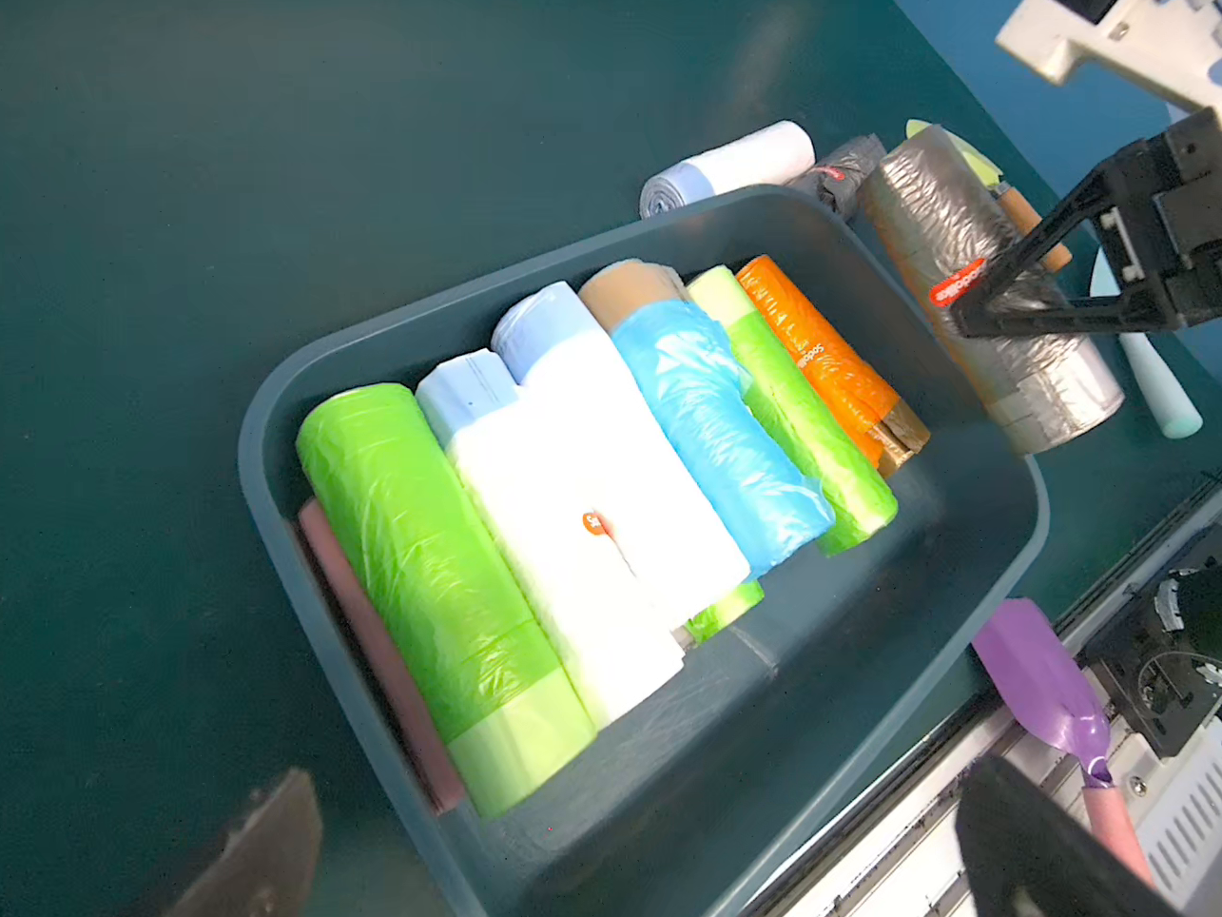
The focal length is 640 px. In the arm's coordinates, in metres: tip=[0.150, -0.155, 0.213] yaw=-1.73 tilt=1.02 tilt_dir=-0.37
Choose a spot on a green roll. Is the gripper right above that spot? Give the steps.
Green roll: at (425, 556)
Where the gripper would land: (505, 790)
Gap right in the image ≈ -0.034 m
Gap up in the image ≈ 0.064 m
Image right, in the arm's axes = (cos(yaw), sin(yaw)) = (cos(-1.73), sin(-1.73)) = (-0.159, -0.987)
Image up, in the arm's axes = (-sin(yaw), cos(yaw)) = (0.987, -0.159)
Move = gap right * image right + gap up * image up = -0.034 * (-0.159, -0.987) + 0.064 * (0.987, -0.159) = (0.069, 0.023) m
New position = tip + move = (0.150, -0.155) + (0.069, 0.023) = (0.219, -0.132) m
Distance to move = sqrt(0.069^2 + 0.023^2) = 0.073 m
Lined up (within 0.02 m)? 0.073 >= 0.02, so no
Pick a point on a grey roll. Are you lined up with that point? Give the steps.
Grey roll: at (1046, 385)
Where the gripper would land: (505, 790)
Gap right in the image ≈ 0.222 m
Gap up in the image ≈ 0.149 m
Image right, in the arm's axes = (cos(yaw), sin(yaw)) = (cos(-1.73), sin(-1.73)) = (-0.159, -0.987)
Image up, in the arm's axes = (-sin(yaw), cos(yaw)) = (0.987, -0.159)
Move = gap right * image right + gap up * image up = 0.222 * (-0.159, -0.987) + 0.149 * (0.987, -0.159) = (0.112, -0.243) m
New position = tip + move = (0.150, -0.155) + (0.112, -0.243) = (0.262, -0.398) m
Distance to move = sqrt(0.112^2 + (-0.243)^2) = 0.268 m
Lined up (within 0.02 m)? 0.268 >= 0.02, so no
